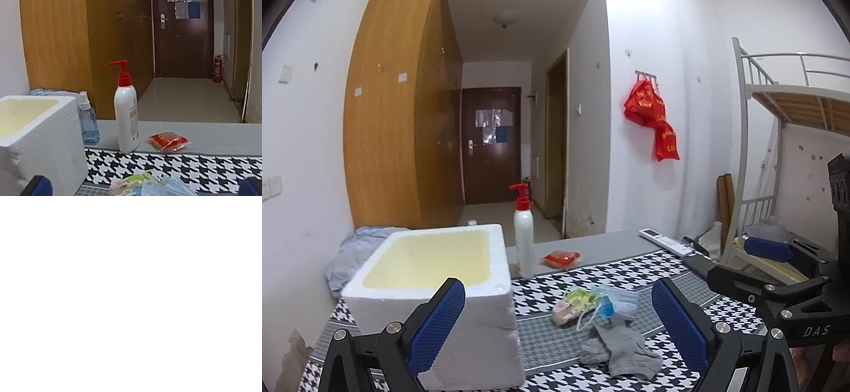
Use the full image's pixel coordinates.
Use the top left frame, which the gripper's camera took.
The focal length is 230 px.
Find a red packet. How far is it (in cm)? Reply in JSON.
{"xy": [169, 141], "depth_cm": 48.3}
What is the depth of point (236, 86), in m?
2.717
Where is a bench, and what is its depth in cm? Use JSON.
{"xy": [219, 131], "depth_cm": 56.1}
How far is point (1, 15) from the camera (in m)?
1.260
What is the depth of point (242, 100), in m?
2.713
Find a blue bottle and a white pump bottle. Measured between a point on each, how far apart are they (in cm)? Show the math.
Blue bottle: at (89, 125), depth ≈ 52.4 cm
White pump bottle: at (127, 116), depth ≈ 46.1 cm
Difference in the image plane ≈ 9.7 cm
Depth difference = 52.4 - 46.1 = 6.3 cm
Distance = √(difference in the image plane² + depth difference²) = √(9.7² + 6.3²) = 11.6 cm
